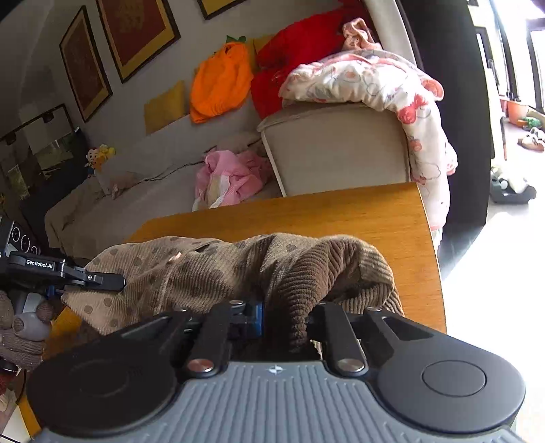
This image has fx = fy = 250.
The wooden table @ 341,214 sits 326 millimetres from the camera.
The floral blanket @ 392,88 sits 268 millimetres from the camera.
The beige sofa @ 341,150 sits 380 millimetres from the camera.
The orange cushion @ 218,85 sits 1026 millimetres from the camera.
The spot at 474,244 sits 812 millimetres from the camera.
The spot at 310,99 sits 338 millimetres from the camera.
